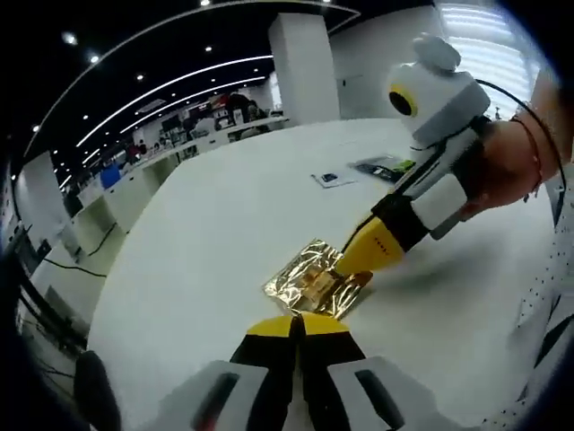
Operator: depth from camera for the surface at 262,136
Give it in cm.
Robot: 86.6
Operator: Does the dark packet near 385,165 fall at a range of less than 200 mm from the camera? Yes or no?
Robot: no
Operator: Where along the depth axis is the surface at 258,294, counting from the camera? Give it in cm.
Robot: 14.3
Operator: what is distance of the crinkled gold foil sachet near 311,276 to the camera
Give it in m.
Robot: 0.138
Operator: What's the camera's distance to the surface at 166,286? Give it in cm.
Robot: 15.8
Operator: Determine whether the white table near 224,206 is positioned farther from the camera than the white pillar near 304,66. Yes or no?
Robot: no
